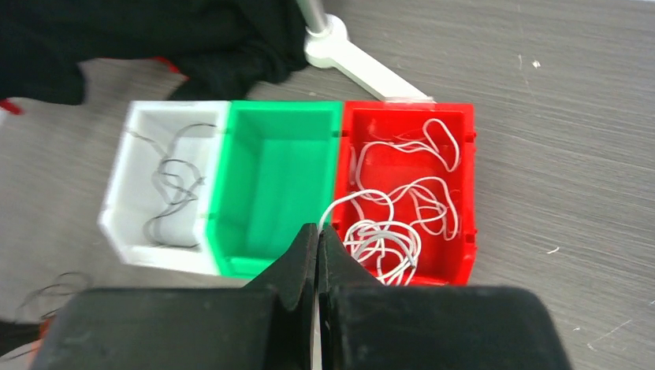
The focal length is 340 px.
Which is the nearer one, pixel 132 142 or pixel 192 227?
pixel 132 142

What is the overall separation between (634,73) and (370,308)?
1.595 ft

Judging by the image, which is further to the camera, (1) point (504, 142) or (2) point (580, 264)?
(1) point (504, 142)

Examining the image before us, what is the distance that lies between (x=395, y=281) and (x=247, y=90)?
0.981ft

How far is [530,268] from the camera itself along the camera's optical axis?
0.335 m

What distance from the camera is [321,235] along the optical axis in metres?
0.129

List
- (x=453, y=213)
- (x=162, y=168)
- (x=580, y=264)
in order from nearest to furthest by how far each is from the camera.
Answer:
1. (x=453, y=213)
2. (x=580, y=264)
3. (x=162, y=168)

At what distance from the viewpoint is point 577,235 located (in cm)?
33.5

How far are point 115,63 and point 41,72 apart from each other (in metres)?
0.177

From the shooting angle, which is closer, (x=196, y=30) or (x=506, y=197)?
(x=506, y=197)

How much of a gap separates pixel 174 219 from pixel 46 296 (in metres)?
0.197

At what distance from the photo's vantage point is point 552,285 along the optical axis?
328mm

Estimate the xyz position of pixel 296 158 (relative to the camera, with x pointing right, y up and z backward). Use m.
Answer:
(-0.037, 0.031, -0.409)

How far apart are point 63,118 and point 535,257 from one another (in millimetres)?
642

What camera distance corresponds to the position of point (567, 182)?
1.150 ft

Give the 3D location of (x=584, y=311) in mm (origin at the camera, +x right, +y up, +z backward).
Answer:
(241, -119, -317)

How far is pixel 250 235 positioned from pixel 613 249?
0.371 metres

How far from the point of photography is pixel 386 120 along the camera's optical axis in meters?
0.339

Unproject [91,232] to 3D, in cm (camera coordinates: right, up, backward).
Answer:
(-30.7, -6.2, -43.6)

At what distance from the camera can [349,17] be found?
454 mm

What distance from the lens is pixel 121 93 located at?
489mm

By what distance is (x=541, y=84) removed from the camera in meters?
0.383

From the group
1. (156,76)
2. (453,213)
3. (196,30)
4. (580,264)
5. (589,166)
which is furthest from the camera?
(156,76)
